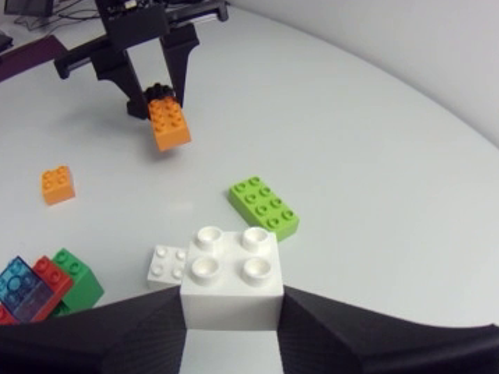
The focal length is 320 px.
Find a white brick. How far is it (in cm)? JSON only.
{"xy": [230, 289], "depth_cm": 9.4}
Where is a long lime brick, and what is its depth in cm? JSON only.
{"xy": [262, 208], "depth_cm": 27.2}
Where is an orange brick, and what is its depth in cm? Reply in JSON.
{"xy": [166, 115], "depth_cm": 29.7}
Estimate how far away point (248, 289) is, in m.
0.095
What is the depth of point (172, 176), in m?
0.320
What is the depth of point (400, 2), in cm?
46.8
